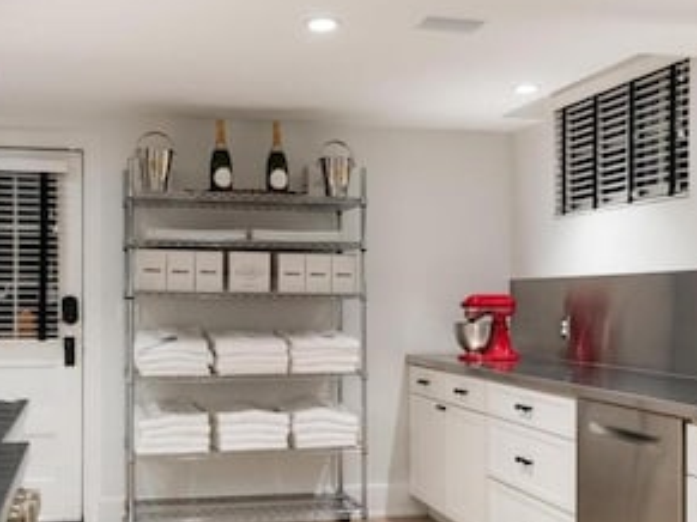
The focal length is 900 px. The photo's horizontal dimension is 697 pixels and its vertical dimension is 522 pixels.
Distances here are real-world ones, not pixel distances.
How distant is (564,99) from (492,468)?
5.87 feet

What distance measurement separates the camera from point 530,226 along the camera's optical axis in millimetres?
4947

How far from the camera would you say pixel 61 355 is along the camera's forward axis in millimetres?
4492

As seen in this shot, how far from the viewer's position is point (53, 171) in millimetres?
4517

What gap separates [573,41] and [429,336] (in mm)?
2061

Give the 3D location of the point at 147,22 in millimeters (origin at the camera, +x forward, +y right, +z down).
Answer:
(3018, -674, -791)

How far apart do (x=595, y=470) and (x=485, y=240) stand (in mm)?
2234

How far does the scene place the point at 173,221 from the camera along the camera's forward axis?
4.60 m

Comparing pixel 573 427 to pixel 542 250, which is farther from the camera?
pixel 542 250

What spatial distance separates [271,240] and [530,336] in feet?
4.93

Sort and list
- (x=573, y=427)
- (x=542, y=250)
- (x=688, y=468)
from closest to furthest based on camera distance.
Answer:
(x=688, y=468)
(x=573, y=427)
(x=542, y=250)

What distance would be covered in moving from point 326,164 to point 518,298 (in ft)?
4.37

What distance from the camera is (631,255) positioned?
402cm

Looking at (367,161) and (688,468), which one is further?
(367,161)

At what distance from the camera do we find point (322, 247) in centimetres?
468

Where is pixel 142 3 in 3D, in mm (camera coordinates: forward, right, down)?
(2818, -643, -797)

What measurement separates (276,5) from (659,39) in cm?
142

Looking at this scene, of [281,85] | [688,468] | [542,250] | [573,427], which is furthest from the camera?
[542,250]

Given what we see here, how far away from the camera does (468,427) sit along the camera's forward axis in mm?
4033

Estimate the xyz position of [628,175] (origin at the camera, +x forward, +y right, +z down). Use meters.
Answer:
(4.07, 1.24, -0.37)

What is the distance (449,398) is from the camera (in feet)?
14.0

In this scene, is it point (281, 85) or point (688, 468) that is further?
point (281, 85)

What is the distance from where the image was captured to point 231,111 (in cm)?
453
